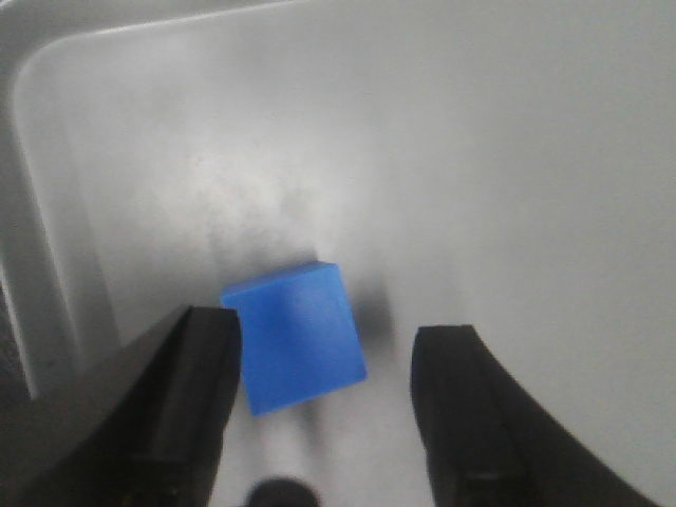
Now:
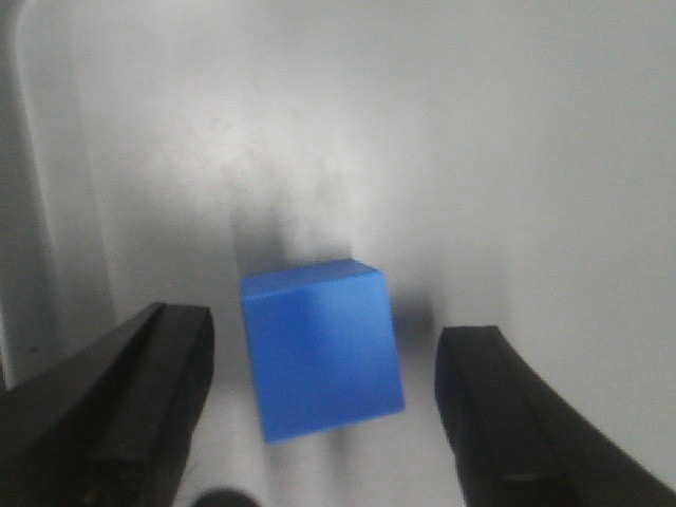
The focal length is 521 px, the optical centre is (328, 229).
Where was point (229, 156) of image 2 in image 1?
[203, 184]
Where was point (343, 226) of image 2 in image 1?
[307, 234]
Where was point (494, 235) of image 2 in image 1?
[440, 230]
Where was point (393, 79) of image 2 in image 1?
[337, 107]
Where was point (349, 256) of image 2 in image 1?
[314, 258]
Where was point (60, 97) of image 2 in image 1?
[55, 148]
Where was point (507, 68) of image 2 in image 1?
[434, 88]
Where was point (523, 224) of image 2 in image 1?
[464, 219]
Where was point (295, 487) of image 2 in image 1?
[287, 467]
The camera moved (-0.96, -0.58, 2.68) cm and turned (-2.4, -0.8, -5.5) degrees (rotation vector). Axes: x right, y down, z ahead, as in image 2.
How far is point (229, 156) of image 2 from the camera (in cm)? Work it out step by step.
Same point in image 1: (203, 184)
Lens distortion: small
Without the rotation = (203, 184) rotated by (2.4, 0.8, 5.5) degrees = (216, 151)
Disparity in x = 216 - 229 = -13 px
Pixels from centre = 216 - 328 = -112 px
Depth = (focal length * move right - pixels from centre * move ahead) / disparity = (521 * (-0.96) - (-112) * 2.68) / (-13) = (-500.16 - (-300.16)) / (-13) = -200 / (-13) = 15.4 cm
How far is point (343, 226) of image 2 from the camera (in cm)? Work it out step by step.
Same point in image 1: (307, 234)
Lens distortion: small
Without the rotation = (307, 234) rotated by (2.4, 0.8, 5.5) degrees = (315, 211)
Disparity in x = 315 - 343 = -28 px
Pixels from centre = 315 - 328 = -13 px
Depth = (focal length * move right - pixels from centre * move ahead) / disparity = (521 * (-0.96) - (-13) * 2.68) / (-28) = (-500.16 - (-34.84)) / (-28) = -465.32 / (-28) = 16.6 cm
